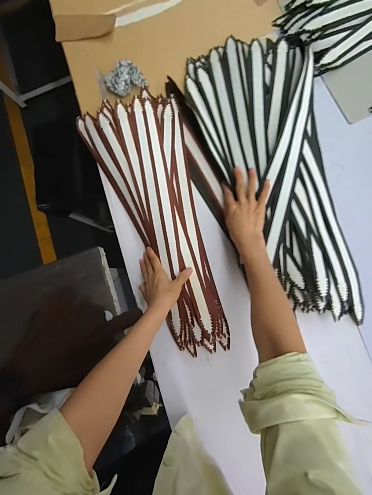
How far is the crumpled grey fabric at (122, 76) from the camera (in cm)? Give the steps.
Endpoints: (105, 87), (141, 71)
Physical size ≈ 9.7 cm
Size in pixels = √((141 − 105)² + (87 − 71)²) = 39 px
Focal length ≈ 240 px
Distance from the camera = focal length × physical size ÷ size in pixels = 240 × 9.7 ÷ 39 = 59.7 cm
